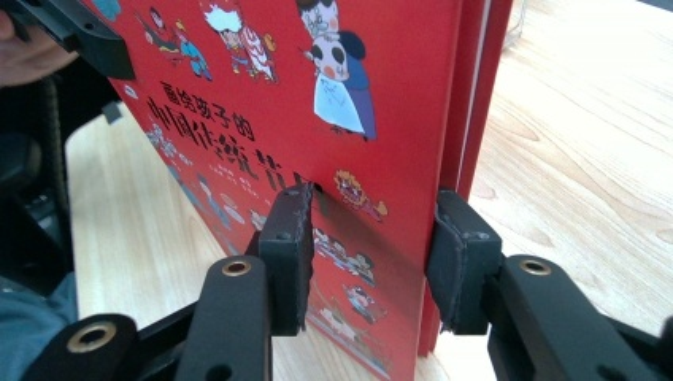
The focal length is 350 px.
- depth check: the red book near (318, 81) vs pixel (623, 116), which is farther
= pixel (623, 116)
- I'd like to know which is nearer the camera: pixel (226, 194) or pixel (500, 145).
= pixel (226, 194)
- Between pixel (132, 54) and pixel (621, 146), which is nearer the lens?
= pixel (132, 54)
- What's the z-distance of pixel (457, 105) from the camera? (Unit: cm) Roughly is fine. Digits only.
= 7
